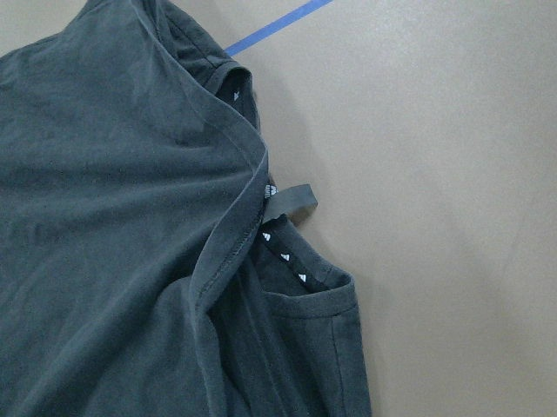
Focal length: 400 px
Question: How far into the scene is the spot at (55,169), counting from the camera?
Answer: 35.4 cm or so.

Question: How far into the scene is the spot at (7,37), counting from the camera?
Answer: 42.1 cm or so.

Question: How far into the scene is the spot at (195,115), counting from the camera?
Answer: 30.0 cm or so.

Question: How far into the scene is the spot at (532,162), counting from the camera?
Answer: 24.6 cm or so.

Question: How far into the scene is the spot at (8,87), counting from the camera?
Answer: 39.4 cm or so.

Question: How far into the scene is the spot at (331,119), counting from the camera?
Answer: 29.2 cm or so.

